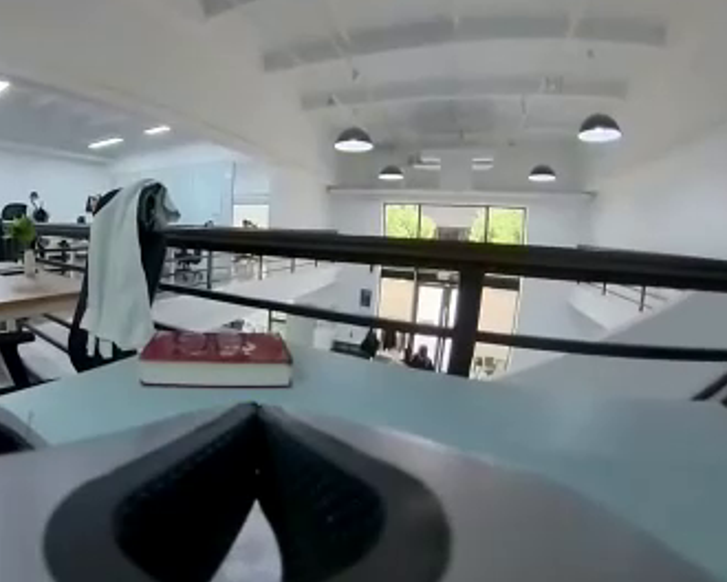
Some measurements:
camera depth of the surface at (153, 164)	4.84 meters
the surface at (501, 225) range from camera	6.50 meters
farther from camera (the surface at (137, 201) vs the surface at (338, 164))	the surface at (338, 164)
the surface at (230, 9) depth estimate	2.84 meters
